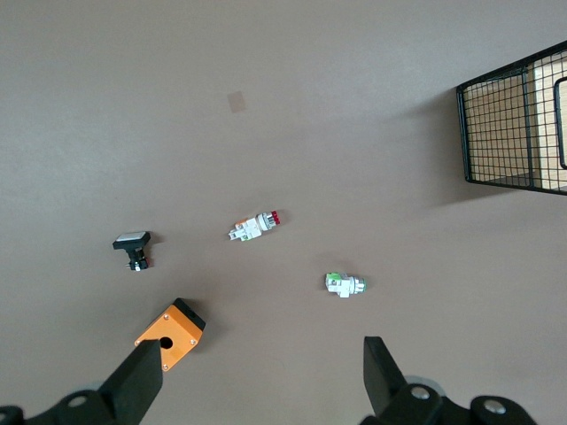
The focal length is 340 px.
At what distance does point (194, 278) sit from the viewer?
1.935ft

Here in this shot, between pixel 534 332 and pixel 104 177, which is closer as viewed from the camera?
pixel 104 177

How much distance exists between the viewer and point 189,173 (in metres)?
0.558

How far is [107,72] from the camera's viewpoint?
0.528 meters

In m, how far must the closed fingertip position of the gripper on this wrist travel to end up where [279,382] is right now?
0.523

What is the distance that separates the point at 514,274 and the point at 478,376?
0.204 meters

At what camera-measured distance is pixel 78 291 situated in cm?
59.0

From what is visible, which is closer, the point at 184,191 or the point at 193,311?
the point at 184,191

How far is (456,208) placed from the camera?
57.6 centimetres

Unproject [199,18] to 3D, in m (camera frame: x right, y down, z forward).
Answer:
(-0.131, -0.301, 0.516)

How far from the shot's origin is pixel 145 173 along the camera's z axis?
55.7 cm

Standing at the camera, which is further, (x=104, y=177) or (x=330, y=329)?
(x=330, y=329)

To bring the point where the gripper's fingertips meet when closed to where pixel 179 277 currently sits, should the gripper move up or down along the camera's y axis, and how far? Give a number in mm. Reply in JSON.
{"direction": "down", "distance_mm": 43}

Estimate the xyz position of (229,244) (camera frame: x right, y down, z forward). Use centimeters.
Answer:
(-9.7, 4.8, 58.0)

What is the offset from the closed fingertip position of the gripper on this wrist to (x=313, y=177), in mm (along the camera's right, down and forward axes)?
(54, -126, 398)

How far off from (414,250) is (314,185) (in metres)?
0.205

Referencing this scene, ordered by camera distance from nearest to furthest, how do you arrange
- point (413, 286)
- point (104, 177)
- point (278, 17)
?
point (278, 17) < point (104, 177) < point (413, 286)

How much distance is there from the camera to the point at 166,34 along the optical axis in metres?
0.520

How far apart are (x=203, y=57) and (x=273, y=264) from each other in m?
0.350

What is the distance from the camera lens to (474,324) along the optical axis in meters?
0.613

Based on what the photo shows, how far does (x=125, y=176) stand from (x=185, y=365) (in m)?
0.349

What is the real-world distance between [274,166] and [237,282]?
0.683ft

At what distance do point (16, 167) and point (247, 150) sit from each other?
0.376 m

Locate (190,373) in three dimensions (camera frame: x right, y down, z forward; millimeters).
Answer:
(-174, 286, 622)

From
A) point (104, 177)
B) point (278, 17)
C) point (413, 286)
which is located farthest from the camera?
point (413, 286)

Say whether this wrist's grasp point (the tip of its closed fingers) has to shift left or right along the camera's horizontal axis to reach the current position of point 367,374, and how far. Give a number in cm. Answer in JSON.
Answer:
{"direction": "right", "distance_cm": 4.4}

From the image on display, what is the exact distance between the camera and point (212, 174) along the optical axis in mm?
559
